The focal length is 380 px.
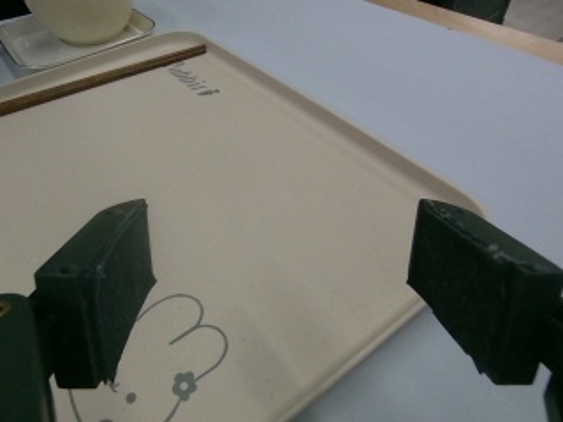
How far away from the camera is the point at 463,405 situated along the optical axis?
16.4cm

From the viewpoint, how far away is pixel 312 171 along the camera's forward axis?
0.265 metres

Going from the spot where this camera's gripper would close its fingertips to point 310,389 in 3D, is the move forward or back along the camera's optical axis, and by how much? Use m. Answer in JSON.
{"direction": "forward", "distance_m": 0.053}

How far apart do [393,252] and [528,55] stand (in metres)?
0.304

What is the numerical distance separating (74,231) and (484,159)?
280 millimetres

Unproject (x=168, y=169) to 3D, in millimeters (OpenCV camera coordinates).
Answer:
(-82, -30, 270)

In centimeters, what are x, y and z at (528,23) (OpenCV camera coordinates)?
(134.9, -102.6, 215.9)

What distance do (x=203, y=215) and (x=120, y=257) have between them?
161 millimetres

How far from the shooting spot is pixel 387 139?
11.59 inches

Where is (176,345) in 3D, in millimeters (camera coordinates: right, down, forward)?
(-50, 64, 180)

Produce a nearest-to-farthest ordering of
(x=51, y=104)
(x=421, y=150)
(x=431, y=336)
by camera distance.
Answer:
1. (x=431, y=336)
2. (x=421, y=150)
3. (x=51, y=104)

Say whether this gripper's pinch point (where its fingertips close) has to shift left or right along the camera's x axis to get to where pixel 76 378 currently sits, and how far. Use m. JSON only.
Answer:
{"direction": "left", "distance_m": 0.040}

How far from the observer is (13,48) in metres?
0.409

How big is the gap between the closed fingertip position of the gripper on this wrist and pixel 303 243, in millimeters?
111

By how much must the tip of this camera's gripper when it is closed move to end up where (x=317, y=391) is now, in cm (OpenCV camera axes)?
(1.3, 6.9, 4.8)

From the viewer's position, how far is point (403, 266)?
21.0 centimetres

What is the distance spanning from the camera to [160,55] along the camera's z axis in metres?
0.397

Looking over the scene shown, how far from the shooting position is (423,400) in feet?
0.544

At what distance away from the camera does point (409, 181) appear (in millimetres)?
255

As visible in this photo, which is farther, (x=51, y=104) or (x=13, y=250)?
(x=51, y=104)

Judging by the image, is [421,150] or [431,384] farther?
[421,150]

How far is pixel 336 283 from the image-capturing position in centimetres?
20.3

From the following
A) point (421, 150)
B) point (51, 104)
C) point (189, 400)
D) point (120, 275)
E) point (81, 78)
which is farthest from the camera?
point (81, 78)

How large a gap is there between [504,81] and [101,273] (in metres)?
0.387

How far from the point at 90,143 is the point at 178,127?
7.0 cm

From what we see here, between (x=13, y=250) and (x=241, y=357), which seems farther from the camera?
(x=13, y=250)

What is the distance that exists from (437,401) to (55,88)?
38.6 cm
